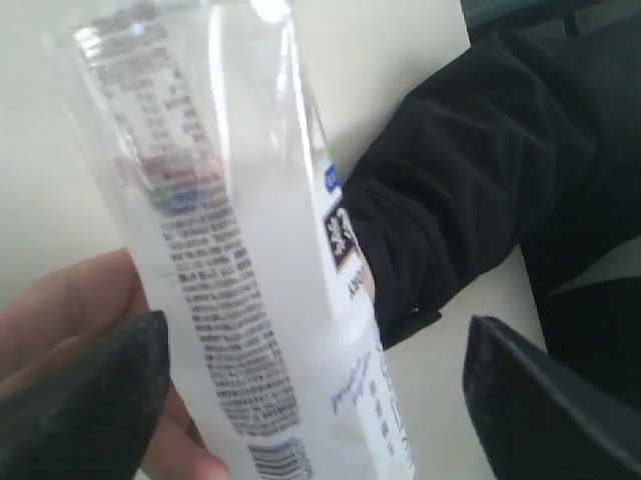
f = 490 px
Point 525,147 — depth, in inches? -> Maybe 12.7in.
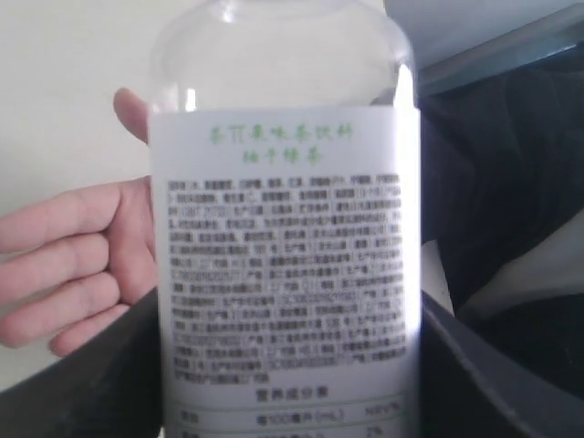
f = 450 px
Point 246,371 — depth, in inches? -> Maybe 3.3in.
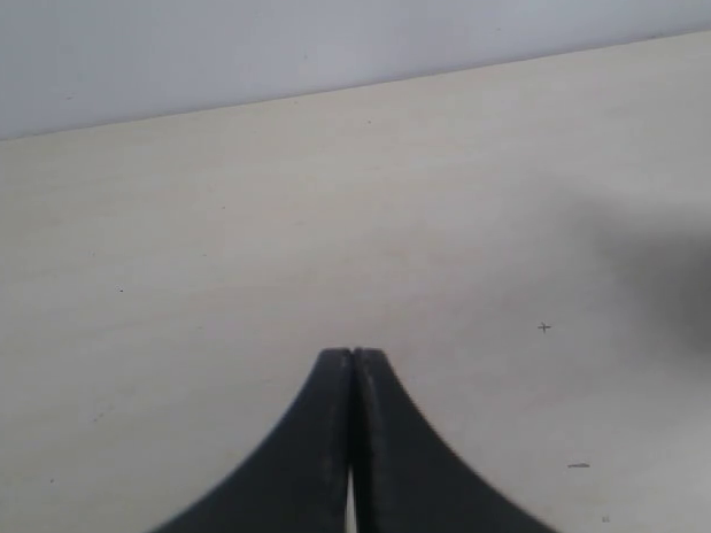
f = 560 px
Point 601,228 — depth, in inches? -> Maybe 20.1in.
